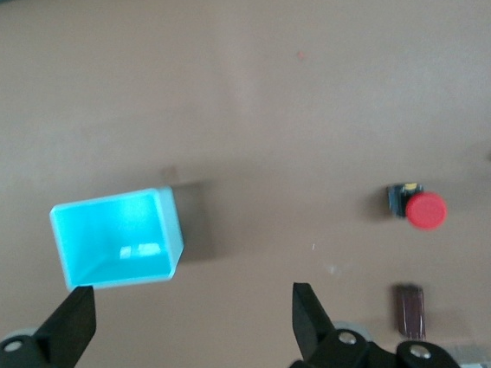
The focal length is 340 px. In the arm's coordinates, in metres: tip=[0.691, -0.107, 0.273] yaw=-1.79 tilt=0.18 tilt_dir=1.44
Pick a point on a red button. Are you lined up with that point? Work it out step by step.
Red button: pixel (421, 209)
Spot straight below the gripper: (247, 190)
Error right in the picture ≈ 0.185 m
Error up in the picture ≈ -0.005 m
Picture right, in the arm's axes = (cos(yaw), sin(yaw)) = (cos(-1.79), sin(-1.79)) = (-0.217, -0.976)
Picture up, in the arm's axes = (-sin(yaw), cos(yaw)) = (0.976, -0.217)
Move = error right * picture right + error up * picture up = 0.185 * (-0.217, -0.976) + (-0.005) * (0.976, -0.217) = (-0.045, -0.179) m
Goal = tip + move = (0.691, -0.107) + (-0.045, -0.179) = (0.646, -0.286) m
Length of the move = sqrt((-0.045)^2 + (-0.179)^2) = 0.185 m
Lined up (within 0.02 m)? 0.185 >= 0.02, so no
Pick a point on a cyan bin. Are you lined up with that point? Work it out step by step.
Cyan bin: pixel (114, 241)
Spot straight below the gripper: (247, 190)
Error right in the picture ≈ -0.191 m
Error up in the picture ≈ -0.077 m
Picture right, in the arm's axes = (cos(yaw), sin(yaw)) = (cos(-1.79), sin(-1.79)) = (-0.217, -0.976)
Picture up, in the arm's axes = (-sin(yaw), cos(yaw)) = (0.976, -0.217)
Move = error right * picture right + error up * picture up = -0.191 * (-0.217, -0.976) + (-0.077) * (0.976, -0.217) = (-0.034, 0.203) m
Goal = tip + move = (0.691, -0.107) + (-0.034, 0.203) = (0.657, 0.096) m
Length of the move = sqrt((-0.034)^2 + 0.203^2) = 0.206 m
Lined up (within 0.02 m)? 0.206 >= 0.02, so no
